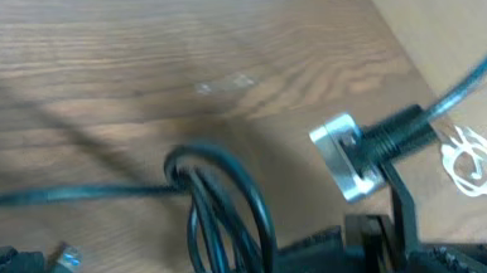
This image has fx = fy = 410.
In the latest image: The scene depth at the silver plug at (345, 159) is 19.6 centimeters.
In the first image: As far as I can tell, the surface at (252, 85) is 46.7 centimeters from the camera.
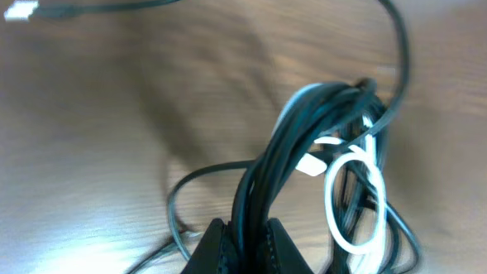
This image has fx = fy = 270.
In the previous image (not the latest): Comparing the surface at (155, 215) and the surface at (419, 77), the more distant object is the surface at (419, 77).
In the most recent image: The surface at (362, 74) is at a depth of 34.9 centimeters.
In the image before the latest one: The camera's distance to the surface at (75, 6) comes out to 36.7 centimeters.
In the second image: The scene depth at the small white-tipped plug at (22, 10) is 17.4 centimeters.
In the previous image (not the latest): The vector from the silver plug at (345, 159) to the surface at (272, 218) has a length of 20.7 centimeters.
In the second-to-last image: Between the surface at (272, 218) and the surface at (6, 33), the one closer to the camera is the surface at (6, 33).
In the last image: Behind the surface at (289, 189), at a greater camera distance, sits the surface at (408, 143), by 12.0 centimeters.
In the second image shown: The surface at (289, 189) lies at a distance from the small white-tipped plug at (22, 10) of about 25.5 centimeters.
